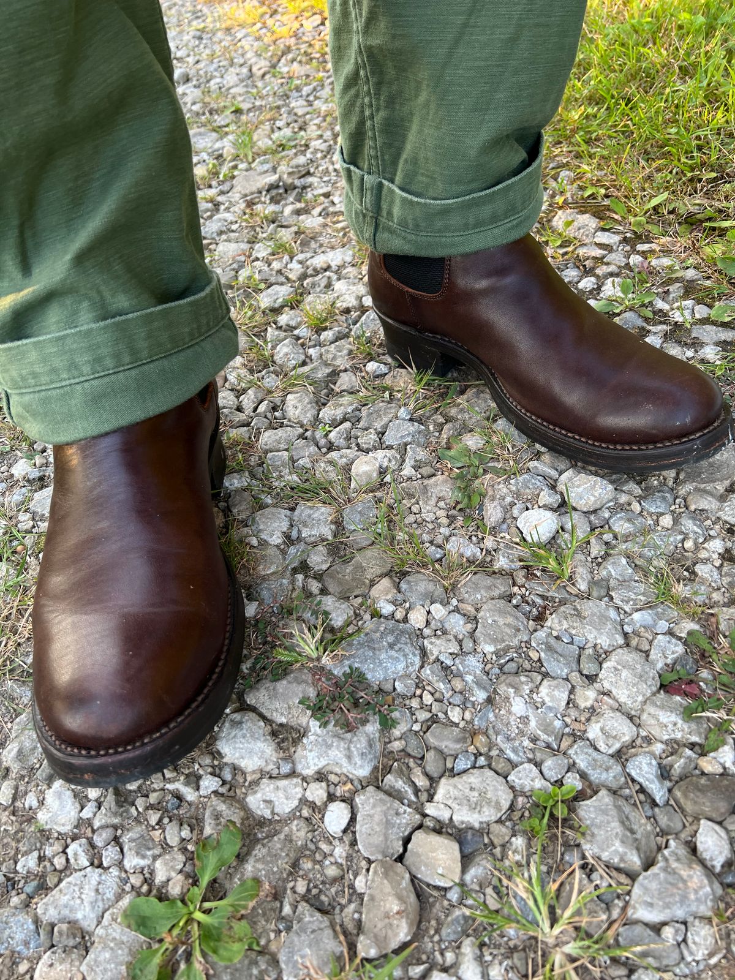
How about the brown leather chelsea boot at (133, 601), does it exceed 22 cm across? No.
Width of the black rubber outsole at (174, 730) please. Roughly 9.8 cm.
